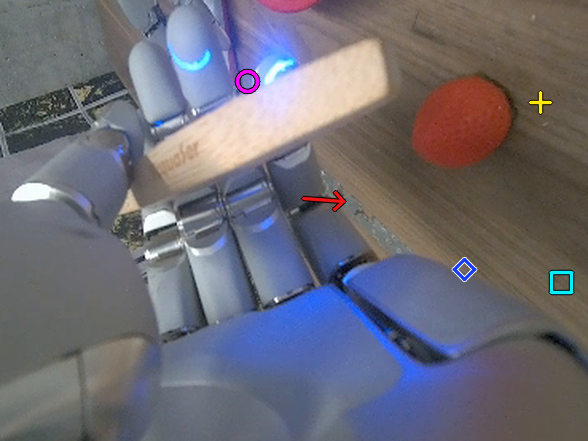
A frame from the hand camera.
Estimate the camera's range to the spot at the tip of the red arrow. 33.5 centimetres
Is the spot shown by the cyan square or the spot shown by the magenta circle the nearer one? The spot shown by the cyan square
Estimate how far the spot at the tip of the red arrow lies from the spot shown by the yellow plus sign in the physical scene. 15.9 centimetres
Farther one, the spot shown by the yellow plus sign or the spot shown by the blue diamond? The spot shown by the blue diamond
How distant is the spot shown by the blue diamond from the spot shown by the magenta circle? 27.1 centimetres
